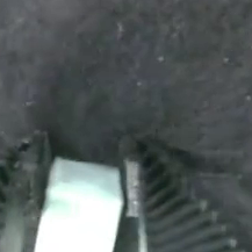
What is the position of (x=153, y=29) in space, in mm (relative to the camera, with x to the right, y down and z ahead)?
(7, -23, 126)

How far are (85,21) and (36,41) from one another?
0.53 inches

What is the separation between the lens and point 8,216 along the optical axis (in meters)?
0.105

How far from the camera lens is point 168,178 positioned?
0.380 ft

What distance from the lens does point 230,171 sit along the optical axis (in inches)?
5.49

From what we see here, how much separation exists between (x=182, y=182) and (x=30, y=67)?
0.049m

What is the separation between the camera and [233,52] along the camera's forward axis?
0.417 ft

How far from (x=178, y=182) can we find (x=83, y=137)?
35mm

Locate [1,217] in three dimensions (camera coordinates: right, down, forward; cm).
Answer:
(-2.4, 1.8, 10.4)

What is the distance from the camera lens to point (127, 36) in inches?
5.02

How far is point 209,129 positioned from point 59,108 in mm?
39

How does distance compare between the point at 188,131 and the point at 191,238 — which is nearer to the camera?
the point at 191,238

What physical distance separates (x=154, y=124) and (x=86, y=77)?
2.1 centimetres

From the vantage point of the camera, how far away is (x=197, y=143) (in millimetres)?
137

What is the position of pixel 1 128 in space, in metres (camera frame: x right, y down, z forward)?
(-0.033, 0.001, 0.139)

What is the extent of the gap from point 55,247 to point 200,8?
6.6cm

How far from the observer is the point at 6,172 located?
11.6 centimetres

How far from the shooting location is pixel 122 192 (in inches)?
4.84

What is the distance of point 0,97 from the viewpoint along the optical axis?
0.136 meters
